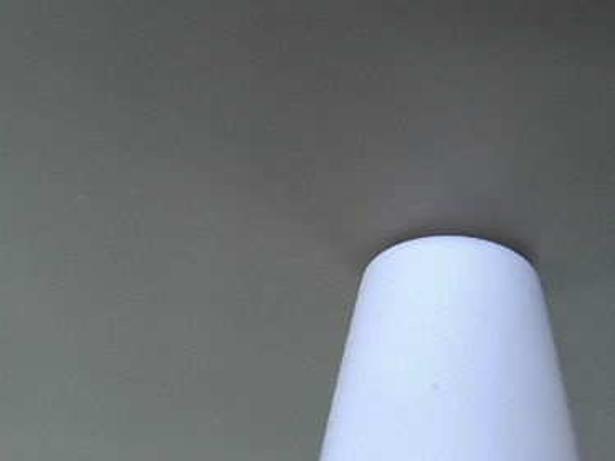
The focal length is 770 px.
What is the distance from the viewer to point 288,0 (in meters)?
0.179

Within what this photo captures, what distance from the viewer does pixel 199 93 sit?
20.8cm

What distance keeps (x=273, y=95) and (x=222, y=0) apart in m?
0.033

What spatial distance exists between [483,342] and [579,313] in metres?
0.078

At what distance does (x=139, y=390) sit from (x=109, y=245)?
0.148 metres

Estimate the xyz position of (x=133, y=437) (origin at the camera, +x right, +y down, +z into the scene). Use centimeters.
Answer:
(-10.9, 13.0, 47.3)

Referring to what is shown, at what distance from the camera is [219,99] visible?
0.685 feet

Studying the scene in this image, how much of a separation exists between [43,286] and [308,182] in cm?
14.2

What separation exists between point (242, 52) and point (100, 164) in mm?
71

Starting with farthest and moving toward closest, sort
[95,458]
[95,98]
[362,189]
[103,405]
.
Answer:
1. [95,458]
2. [103,405]
3. [362,189]
4. [95,98]

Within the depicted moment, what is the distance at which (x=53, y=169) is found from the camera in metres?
0.244

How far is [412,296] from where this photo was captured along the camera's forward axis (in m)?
0.235

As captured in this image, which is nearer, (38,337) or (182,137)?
(182,137)

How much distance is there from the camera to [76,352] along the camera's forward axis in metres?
0.372

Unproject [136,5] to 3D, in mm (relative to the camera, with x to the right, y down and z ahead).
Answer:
(-42, -55, 184)

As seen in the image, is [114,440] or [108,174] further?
[114,440]

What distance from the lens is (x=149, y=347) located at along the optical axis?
0.354 metres

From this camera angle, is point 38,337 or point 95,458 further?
point 95,458

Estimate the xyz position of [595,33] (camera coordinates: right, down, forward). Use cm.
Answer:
(6.4, -4.4, 17.8)

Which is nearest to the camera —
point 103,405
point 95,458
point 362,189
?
point 362,189

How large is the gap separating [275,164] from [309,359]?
0.136 metres

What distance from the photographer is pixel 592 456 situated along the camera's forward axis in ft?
1.297

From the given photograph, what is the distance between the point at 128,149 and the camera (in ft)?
0.758
